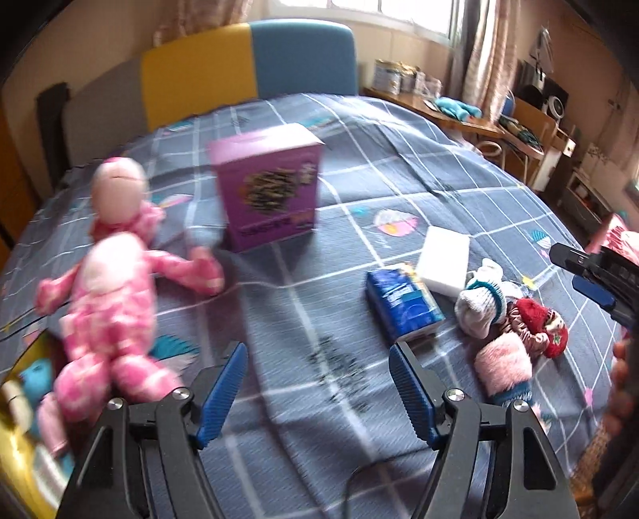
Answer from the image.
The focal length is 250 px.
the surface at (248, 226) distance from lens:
24.3 cm
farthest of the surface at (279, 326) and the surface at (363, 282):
the surface at (363, 282)
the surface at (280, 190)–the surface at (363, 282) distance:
12.5 cm
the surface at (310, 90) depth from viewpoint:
65.3 cm
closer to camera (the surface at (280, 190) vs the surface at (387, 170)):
the surface at (280, 190)
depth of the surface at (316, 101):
50.3 cm
